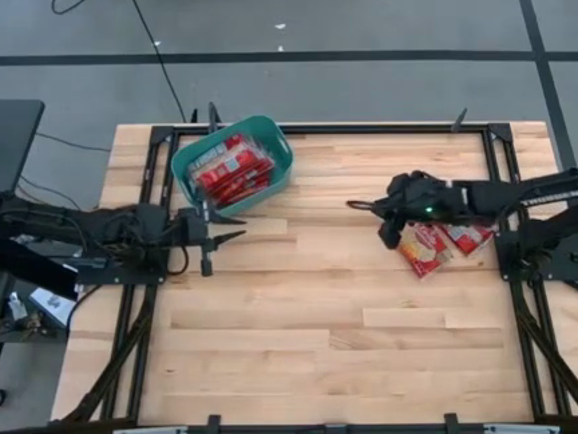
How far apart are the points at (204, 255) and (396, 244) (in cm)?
38.5
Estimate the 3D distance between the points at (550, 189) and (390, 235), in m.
0.29
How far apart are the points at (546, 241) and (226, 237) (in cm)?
65.6
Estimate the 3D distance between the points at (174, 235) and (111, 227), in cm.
11.4
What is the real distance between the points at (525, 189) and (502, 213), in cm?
5.6
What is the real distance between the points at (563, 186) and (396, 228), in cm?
30.2
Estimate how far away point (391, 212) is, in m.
0.88
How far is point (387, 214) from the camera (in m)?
0.88
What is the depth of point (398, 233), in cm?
85.0
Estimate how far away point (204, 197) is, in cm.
84.2
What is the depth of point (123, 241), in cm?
77.6
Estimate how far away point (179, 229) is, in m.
0.82
